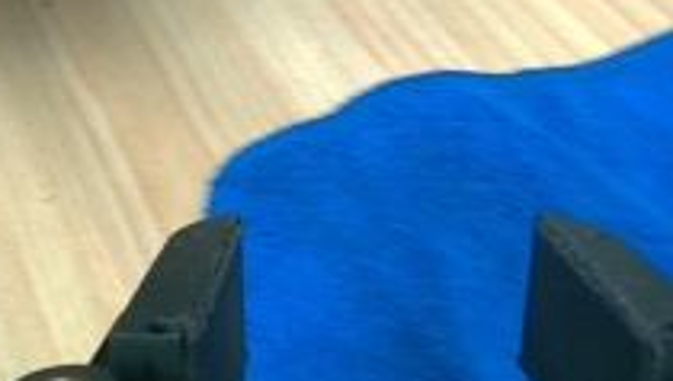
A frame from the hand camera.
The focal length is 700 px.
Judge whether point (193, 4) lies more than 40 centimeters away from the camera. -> nope
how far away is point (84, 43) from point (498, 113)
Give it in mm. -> 109 millimeters
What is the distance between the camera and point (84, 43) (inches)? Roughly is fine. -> 7 inches
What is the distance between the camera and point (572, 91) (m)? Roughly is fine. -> 0.17 meters
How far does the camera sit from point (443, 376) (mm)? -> 135 millimeters
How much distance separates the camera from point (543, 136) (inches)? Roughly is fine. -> 6 inches
